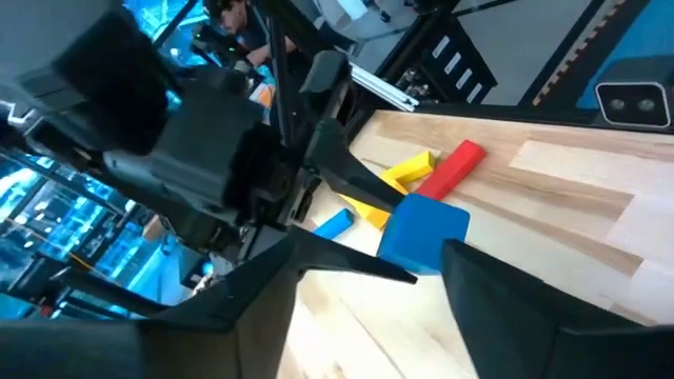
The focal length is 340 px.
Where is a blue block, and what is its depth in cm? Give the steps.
Position in the image: (427, 221)
Edges: (411, 272), (436, 201)
Apparent size = sqrt((436 - 411)^2 + (272 - 201)^2) = 75 px
Physical size: about 3.5 cm
Depth = focal length * physical size / apparent size = 340 * 3.5 / 75 = 15.9 cm
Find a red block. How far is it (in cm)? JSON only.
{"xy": [450, 173], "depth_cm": 37.6}
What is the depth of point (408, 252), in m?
0.151
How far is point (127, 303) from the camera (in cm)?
269.9
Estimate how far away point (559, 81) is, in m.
1.446
